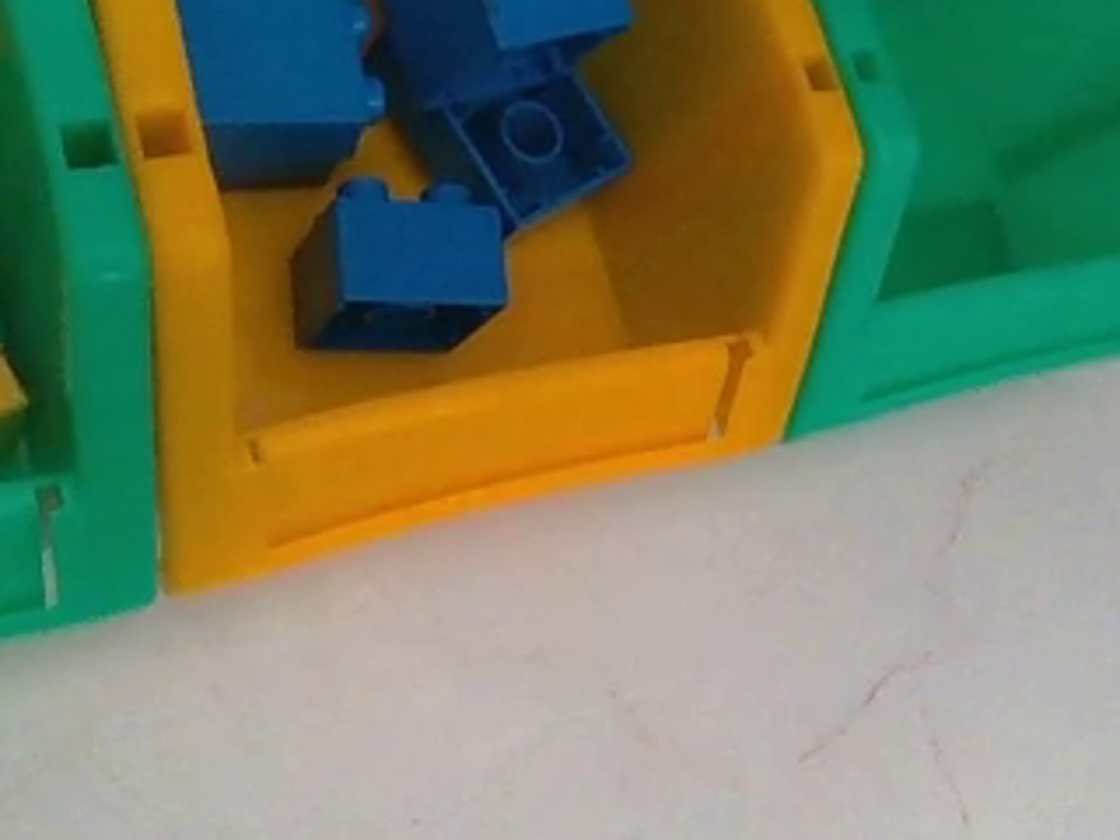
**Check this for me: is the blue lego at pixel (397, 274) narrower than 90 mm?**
Yes.

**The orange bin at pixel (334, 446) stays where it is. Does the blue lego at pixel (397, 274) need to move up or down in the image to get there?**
down

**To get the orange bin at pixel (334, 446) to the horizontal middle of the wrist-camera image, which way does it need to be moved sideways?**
right

